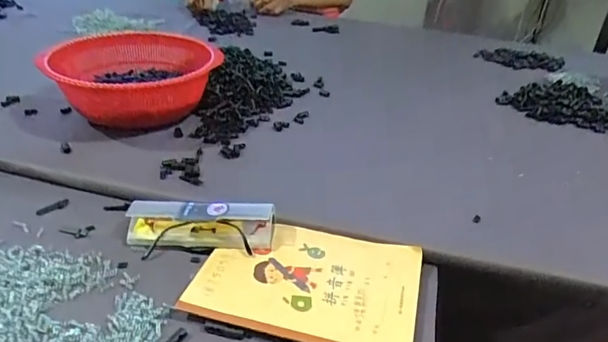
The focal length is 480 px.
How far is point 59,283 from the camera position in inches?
18.04

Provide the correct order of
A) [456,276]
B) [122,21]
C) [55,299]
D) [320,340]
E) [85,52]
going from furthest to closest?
[122,21]
[85,52]
[456,276]
[55,299]
[320,340]

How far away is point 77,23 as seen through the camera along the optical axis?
117.2 centimetres

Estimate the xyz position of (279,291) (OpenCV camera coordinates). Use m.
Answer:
(-0.023, 0.114, 0.448)

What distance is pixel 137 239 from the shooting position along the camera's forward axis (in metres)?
0.514

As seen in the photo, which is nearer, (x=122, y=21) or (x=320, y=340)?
(x=320, y=340)

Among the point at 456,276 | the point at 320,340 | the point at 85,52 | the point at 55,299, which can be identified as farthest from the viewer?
the point at 85,52

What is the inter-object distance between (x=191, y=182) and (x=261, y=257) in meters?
0.162

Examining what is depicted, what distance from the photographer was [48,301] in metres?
0.439

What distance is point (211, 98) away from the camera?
74.4cm

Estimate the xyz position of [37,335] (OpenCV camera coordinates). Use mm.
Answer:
(-228, 140, 406)

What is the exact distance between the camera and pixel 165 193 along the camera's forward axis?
1.919 feet

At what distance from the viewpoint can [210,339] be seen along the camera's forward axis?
1.346ft

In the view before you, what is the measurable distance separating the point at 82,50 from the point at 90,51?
0.59 inches

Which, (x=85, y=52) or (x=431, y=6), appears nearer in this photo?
(x=85, y=52)

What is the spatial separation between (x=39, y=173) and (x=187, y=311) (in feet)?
1.026

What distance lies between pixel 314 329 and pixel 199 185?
0.254 meters

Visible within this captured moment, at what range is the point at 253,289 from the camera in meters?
0.451

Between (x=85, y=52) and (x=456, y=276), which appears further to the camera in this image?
(x=85, y=52)

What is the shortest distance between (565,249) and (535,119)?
22.1 centimetres

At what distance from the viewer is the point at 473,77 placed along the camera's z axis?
3.419ft

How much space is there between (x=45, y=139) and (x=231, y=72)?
11.90 inches

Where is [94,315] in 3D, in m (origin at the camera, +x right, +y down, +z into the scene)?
(-0.189, 0.130, 0.430)
